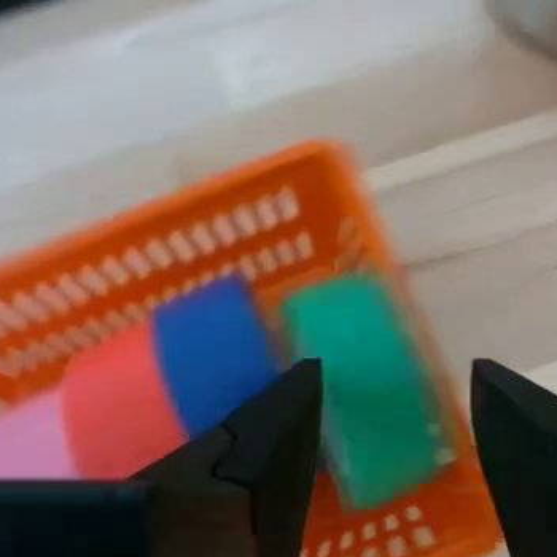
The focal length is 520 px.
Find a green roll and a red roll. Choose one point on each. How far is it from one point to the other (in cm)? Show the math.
Green roll: at (360, 341), depth ≈ 12.5 cm
Red roll: at (120, 408), depth ≈ 11.6 cm
Gap across the image ≈ 5.6 cm
Depth gap = 12.5 − 11.6 = 0.9 cm
Straight-line distance = √(gap across the image² + depth gap²) = √(5.6² + 0.9²) = 5.7 cm
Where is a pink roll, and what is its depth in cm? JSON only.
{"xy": [8, 455], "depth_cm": 11.7}
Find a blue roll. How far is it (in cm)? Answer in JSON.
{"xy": [214, 341], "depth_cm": 12.3}
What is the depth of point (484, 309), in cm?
18.7
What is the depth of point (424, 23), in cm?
23.0
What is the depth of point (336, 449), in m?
0.120
